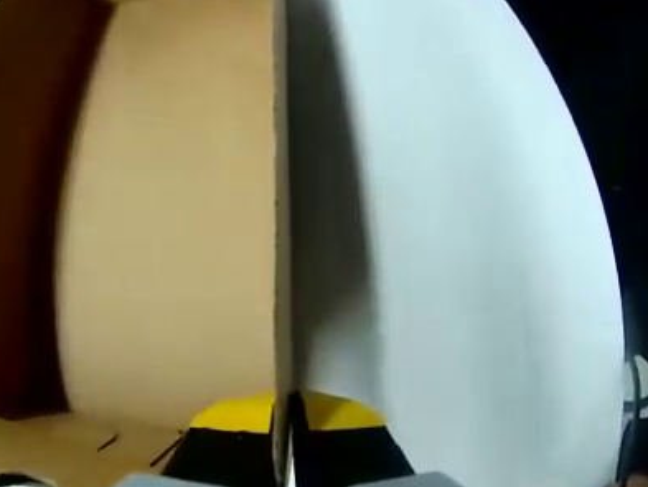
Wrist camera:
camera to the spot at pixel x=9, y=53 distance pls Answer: 113 millimeters
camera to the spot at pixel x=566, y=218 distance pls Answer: 169 millimeters
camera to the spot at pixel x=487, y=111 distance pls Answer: 179 millimeters
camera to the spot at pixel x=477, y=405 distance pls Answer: 150 millimeters
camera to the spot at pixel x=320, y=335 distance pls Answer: 155 millimeters
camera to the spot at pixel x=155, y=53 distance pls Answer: 169 millimeters
